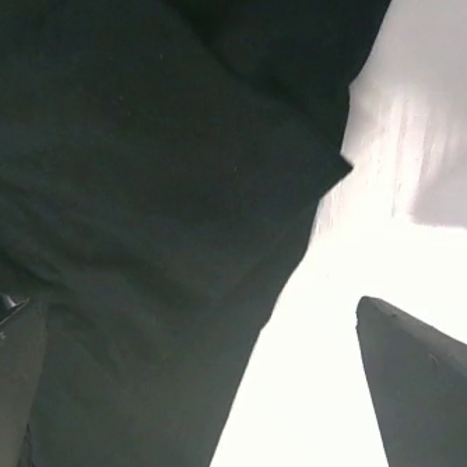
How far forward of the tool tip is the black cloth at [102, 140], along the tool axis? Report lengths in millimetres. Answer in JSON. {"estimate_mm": 87}
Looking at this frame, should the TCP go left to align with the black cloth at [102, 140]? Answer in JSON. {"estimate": true}
